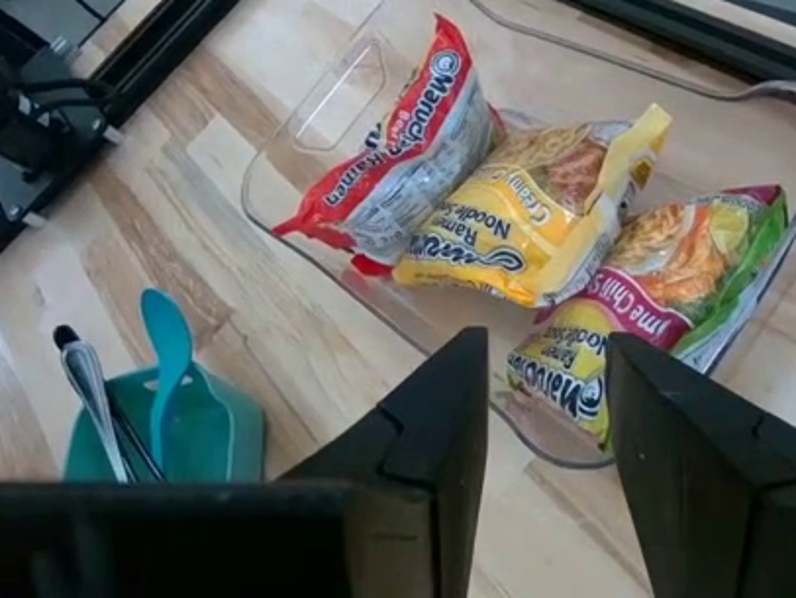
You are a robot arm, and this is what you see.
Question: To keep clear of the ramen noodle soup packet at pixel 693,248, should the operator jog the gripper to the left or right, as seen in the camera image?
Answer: left

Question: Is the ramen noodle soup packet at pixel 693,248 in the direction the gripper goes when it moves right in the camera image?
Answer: yes

